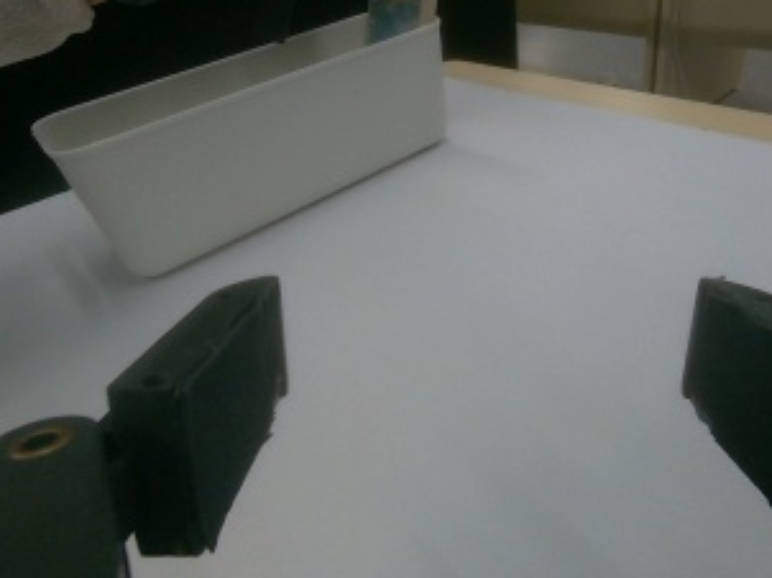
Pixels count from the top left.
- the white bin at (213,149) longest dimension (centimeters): 25.3
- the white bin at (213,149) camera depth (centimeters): 34.0
